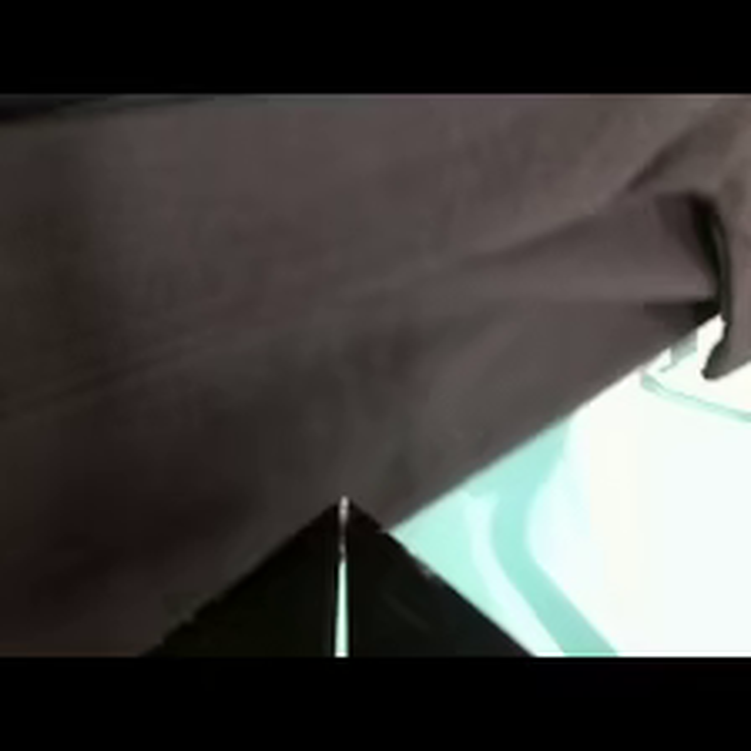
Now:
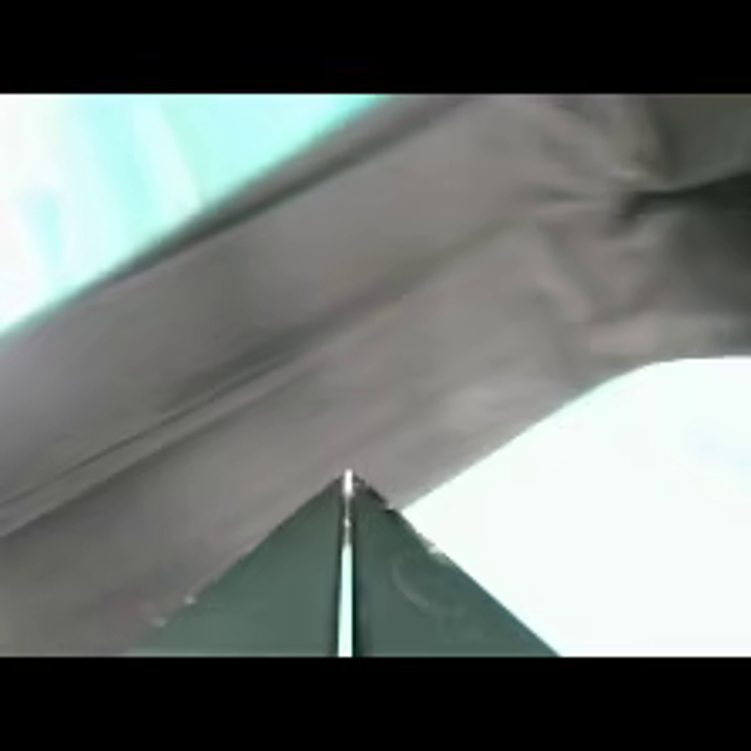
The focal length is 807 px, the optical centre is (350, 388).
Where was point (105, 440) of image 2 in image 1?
out of view
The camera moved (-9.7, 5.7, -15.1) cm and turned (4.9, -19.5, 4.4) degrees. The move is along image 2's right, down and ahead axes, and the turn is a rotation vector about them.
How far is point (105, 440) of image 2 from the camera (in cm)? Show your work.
Same point in image 1: out of view, so can't triangulate
Depth by eye ≈ 28.3 cm
